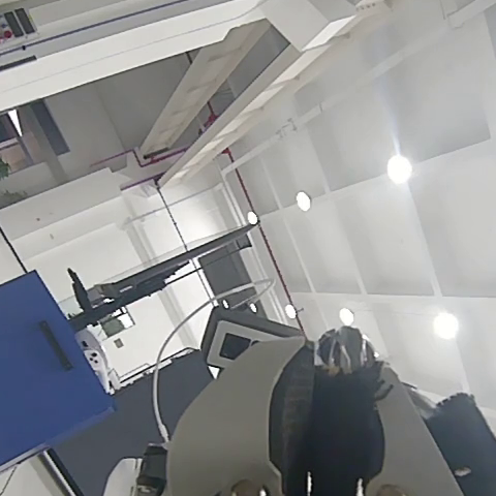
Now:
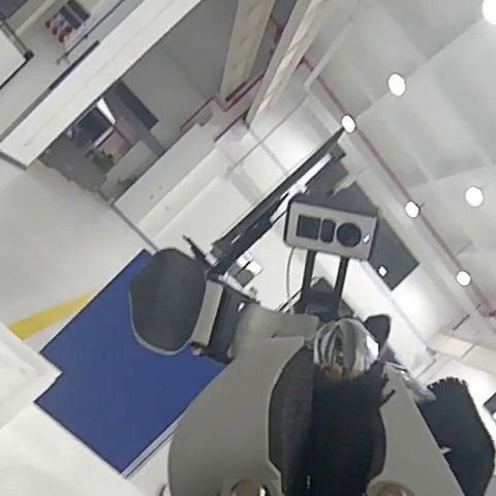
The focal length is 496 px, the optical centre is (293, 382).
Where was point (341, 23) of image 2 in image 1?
[269, 133]
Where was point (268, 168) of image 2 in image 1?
[166, 233]
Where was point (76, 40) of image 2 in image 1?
[13, 47]
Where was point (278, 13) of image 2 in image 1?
[215, 103]
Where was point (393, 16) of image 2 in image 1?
[314, 144]
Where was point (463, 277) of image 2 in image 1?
hidden
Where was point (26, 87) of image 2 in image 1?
out of view
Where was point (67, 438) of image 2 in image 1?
out of view
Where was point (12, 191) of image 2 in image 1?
out of view
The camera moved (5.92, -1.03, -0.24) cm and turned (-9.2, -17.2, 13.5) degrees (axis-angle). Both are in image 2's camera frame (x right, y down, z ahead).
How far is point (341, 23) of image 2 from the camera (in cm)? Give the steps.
In image 1: (269, 133)
Lens distortion: too large to triangulate
Depth ≈ 563.1 cm
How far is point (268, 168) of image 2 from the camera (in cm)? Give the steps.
In image 1: (166, 233)
Lens distortion: small
Without the rotation = (166, 233) rotated by (9.2, 17.2, -13.5) degrees = (273, 167)
Shift in x = 273 - 268 = 5 px, too small to triangulate
Depth ≈ 701.9 cm
